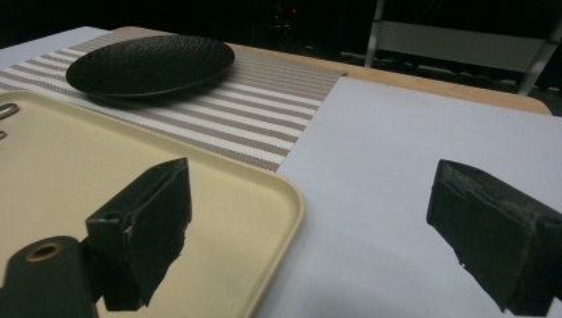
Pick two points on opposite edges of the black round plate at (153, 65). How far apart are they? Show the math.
Actual size: about 20.4 cm
Edges: (66, 79), (232, 52)
Size in the image = sqrt((232 - 66)^2 + (79 - 52)^2) = 168 px
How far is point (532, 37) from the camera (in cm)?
130.4
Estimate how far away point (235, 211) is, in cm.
21.0
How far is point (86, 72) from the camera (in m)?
0.365
